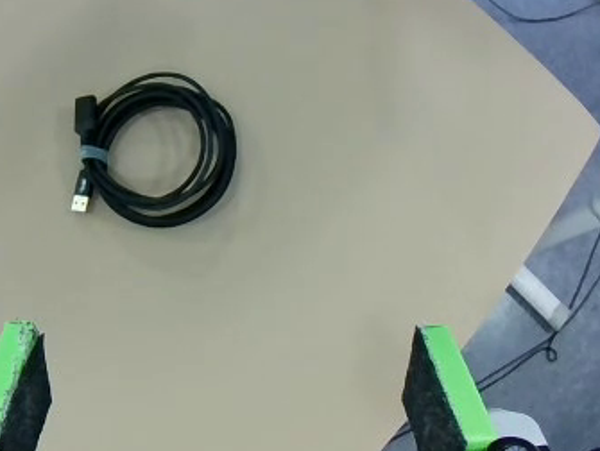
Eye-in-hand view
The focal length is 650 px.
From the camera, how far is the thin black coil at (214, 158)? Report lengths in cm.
52.0 cm from the camera.
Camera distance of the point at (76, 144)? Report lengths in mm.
It's 504 mm away.
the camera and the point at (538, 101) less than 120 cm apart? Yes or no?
Yes
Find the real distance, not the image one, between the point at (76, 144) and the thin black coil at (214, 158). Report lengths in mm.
Just about 114 mm.
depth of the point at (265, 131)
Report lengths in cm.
The camera is 54.2 cm from the point at (265, 131).
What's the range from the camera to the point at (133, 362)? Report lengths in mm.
It's 478 mm away.
